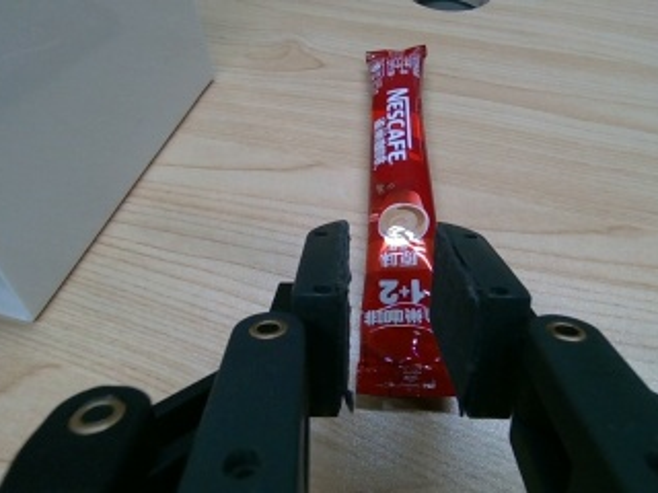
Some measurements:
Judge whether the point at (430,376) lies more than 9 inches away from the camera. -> no
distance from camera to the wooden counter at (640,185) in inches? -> 6.2
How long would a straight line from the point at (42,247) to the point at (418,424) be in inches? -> 4.6
